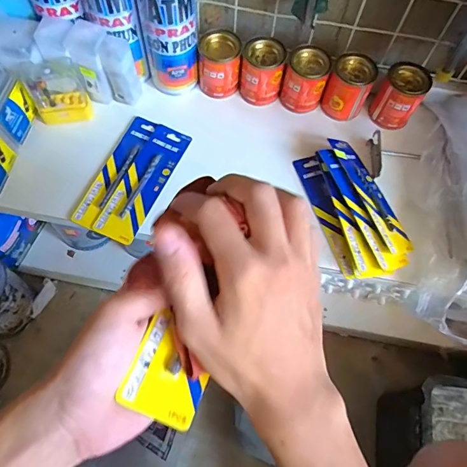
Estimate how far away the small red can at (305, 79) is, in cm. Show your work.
Edges: (314, 46), (297, 113)
Real size ≈ 9.1 cm
Apparent size = √((314 - 297)² + (113 - 46)²) = 69 px
Focal length ≈ 390 px
Depth = focal length × real size / apparent size = 390 × 9.1 / 69 = 51.4 cm
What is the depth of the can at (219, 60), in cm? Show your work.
Edges: (221, 29), (216, 98)
Real size ≈ 9.2 cm
Apparent size = √((221 - 216)² + (98 - 29)²) = 69 px
Depth = focal length × real size / apparent size = 390 × 9.2 / 69 = 52.0 cm
